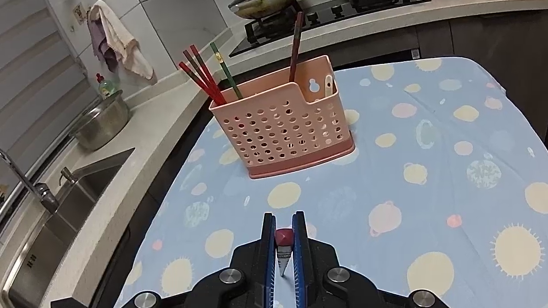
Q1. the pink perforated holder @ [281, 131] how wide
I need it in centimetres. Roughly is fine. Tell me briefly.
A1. That'd be about 18 centimetres.

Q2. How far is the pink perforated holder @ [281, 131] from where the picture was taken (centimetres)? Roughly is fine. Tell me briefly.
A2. About 41 centimetres from the camera.

